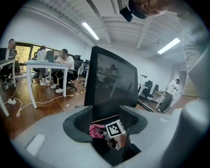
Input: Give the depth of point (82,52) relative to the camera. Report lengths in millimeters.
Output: 3061
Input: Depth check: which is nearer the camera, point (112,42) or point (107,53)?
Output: point (107,53)
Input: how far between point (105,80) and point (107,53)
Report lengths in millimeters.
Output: 179
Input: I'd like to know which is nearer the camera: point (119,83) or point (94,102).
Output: point (94,102)
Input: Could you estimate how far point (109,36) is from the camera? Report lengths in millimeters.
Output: 2093
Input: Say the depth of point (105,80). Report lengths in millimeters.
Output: 266
